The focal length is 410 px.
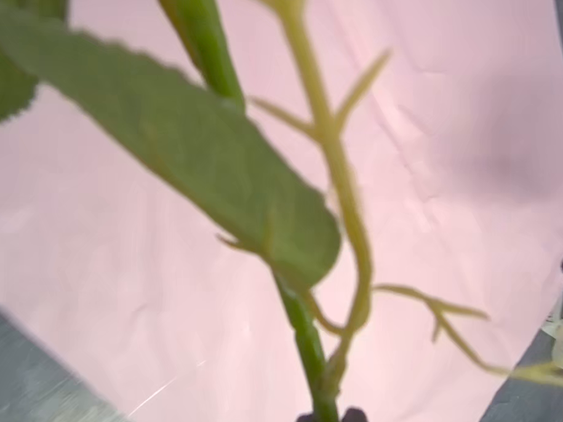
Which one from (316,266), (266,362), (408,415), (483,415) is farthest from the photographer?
(483,415)

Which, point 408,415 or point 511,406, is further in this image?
point 511,406

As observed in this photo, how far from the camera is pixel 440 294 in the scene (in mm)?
385

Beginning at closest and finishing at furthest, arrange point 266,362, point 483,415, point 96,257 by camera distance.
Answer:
point 96,257 < point 266,362 < point 483,415

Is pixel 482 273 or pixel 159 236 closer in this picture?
pixel 159 236

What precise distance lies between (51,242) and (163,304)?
68mm

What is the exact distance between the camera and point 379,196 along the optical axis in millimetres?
329

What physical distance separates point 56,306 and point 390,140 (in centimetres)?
24.8

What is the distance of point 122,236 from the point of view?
0.243 meters

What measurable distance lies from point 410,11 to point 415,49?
0.027m

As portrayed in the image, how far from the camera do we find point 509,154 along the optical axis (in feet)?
1.343

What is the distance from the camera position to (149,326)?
25.8 centimetres

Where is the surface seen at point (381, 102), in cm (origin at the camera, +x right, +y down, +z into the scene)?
(8.0, -8.0, 31.7)

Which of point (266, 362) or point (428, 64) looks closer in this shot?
point (266, 362)

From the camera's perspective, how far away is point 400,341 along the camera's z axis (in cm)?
36.5

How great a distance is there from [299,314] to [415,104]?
286 mm

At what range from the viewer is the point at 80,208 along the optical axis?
232mm

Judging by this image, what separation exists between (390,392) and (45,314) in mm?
280

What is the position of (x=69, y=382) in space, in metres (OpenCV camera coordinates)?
(-0.115, 0.088, 0.244)

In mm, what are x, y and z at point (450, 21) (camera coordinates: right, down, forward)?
(147, -153, 342)

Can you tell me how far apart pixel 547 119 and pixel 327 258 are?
46.9cm

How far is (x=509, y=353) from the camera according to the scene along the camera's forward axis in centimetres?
45.8

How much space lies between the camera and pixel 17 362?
0.231 meters
